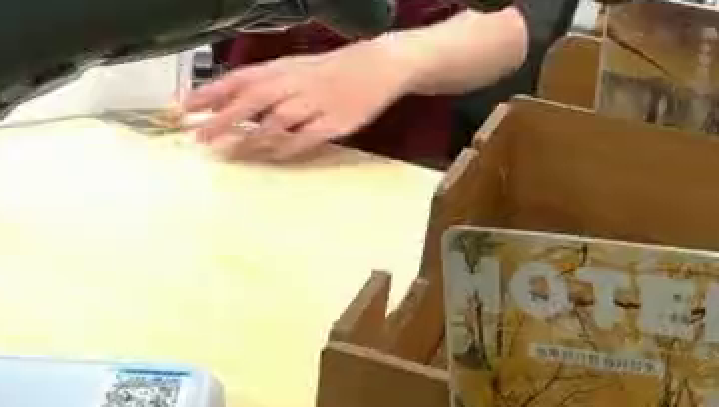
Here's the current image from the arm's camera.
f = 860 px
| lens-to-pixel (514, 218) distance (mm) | 243 |
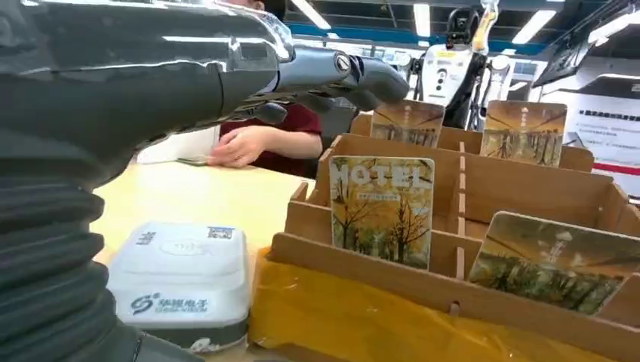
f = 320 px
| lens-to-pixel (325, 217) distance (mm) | 187 |
